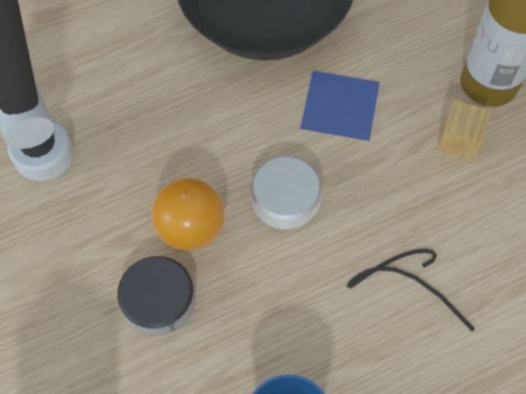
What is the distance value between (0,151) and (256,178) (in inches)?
12.93

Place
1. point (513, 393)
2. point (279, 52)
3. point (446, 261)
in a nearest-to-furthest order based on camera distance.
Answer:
point (513, 393) → point (446, 261) → point (279, 52)

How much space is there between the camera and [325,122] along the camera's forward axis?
3.330 feet

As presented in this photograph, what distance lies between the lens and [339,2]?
1080 mm

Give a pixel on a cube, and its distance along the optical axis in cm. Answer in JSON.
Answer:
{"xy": [464, 130], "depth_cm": 95.8}

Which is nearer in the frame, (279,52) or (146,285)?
(146,285)

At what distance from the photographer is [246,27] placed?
1.081 metres

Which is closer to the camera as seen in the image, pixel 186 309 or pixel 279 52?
pixel 186 309

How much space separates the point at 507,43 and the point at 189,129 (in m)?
0.396

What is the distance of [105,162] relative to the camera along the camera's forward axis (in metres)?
0.996

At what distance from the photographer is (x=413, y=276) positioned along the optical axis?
0.921m

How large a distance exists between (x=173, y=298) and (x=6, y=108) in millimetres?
275

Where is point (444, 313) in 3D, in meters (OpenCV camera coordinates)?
(0.205, 0.133, 0.907)

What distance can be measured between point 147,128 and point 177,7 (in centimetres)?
19.5

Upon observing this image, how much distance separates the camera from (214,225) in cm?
89.8

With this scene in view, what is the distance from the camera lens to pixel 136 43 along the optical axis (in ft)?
3.530

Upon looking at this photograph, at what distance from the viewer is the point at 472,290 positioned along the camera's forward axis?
0.919 meters

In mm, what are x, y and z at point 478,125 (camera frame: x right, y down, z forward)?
(259, -85, 961)
